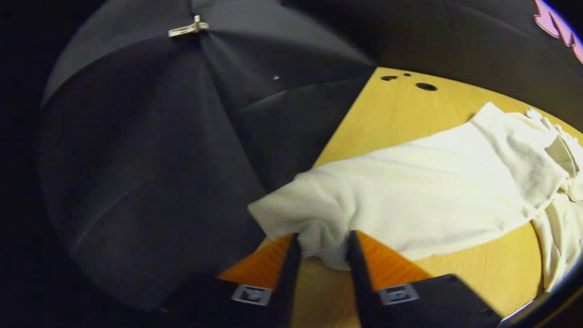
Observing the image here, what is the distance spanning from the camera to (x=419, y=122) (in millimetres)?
244

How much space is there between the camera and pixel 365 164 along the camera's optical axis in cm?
17.9

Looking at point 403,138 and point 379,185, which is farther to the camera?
point 403,138

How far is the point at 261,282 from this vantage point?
0.08 m

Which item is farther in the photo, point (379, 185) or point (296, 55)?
point (296, 55)

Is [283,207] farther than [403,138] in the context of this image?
No

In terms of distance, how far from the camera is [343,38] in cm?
37.8

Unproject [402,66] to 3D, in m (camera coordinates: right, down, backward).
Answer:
(0.283, -0.298, -0.394)

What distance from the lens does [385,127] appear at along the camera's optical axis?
0.25 m

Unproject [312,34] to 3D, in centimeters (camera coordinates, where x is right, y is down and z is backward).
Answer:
(3.6, -37.7, -39.6)

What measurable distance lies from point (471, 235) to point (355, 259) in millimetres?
118

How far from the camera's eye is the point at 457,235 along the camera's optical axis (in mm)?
110

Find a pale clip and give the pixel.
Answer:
[188, 29]

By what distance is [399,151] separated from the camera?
18.6 centimetres

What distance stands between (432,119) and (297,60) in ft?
1.32

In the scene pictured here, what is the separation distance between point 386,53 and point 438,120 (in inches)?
11.22

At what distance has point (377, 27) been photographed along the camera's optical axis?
1.066 ft

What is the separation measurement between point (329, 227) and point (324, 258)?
0.03 metres
